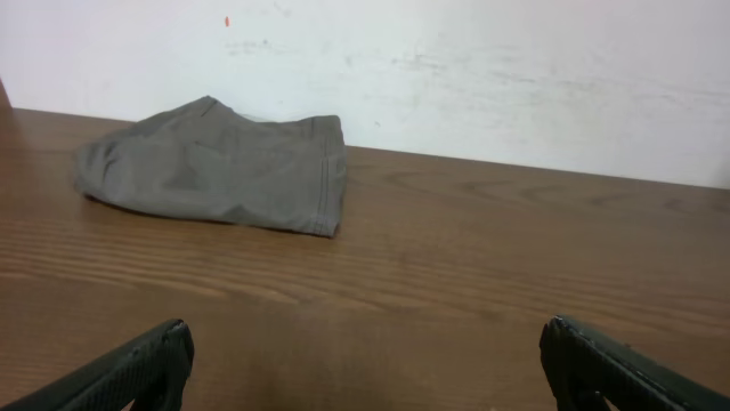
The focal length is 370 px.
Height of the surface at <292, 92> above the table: 0.077 m
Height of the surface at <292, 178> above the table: 0.029 m
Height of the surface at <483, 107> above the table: 0.094 m
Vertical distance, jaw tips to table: 0.163 m
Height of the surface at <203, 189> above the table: 0.024 m
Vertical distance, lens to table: 0.242 m
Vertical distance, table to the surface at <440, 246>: 0.000 m
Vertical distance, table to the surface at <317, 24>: 0.177 m
